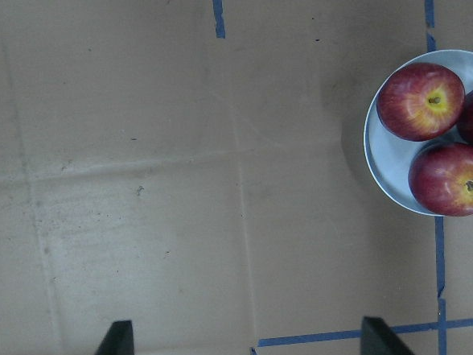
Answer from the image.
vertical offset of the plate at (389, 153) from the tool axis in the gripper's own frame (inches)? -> 3.0 up
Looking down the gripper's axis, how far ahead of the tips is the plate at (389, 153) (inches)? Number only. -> 11.2
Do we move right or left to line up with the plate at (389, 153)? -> right
